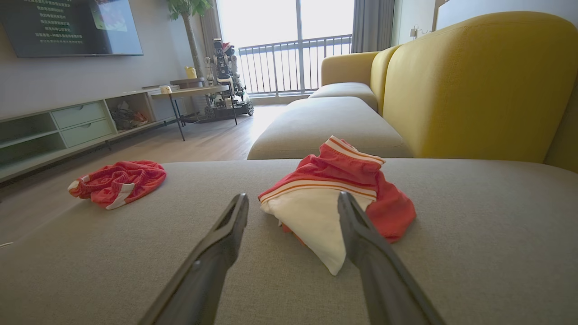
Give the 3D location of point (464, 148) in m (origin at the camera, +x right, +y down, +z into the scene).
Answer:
(0.440, -0.034, 0.554)

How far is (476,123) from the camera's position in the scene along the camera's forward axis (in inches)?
20.58

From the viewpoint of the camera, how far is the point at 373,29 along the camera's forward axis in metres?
2.853

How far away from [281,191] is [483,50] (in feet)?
1.790

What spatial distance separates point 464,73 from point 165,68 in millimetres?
3292

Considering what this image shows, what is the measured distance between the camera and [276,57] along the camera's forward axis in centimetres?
354.0

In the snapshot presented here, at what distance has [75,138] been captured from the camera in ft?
5.959

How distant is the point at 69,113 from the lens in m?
1.776

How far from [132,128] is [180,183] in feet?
7.411

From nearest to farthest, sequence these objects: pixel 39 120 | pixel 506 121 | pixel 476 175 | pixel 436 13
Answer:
1. pixel 476 175
2. pixel 506 121
3. pixel 436 13
4. pixel 39 120

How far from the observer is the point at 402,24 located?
2253 mm

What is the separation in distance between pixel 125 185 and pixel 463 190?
584mm

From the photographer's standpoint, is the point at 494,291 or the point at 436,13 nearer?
the point at 494,291

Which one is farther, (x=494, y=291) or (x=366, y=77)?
(x=366, y=77)

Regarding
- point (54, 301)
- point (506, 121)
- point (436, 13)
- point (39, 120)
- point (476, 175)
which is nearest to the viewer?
point (54, 301)

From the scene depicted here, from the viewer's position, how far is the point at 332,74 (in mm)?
2547

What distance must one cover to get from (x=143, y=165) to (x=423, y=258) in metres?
0.555

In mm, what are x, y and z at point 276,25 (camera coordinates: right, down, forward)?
(-190, -2081, 3400)

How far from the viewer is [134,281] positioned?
259mm

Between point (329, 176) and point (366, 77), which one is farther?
point (366, 77)

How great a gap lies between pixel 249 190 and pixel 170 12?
361.7cm

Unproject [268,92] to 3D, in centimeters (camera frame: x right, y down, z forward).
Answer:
(-33.9, -117.0, 378.5)

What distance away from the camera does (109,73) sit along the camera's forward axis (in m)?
2.267
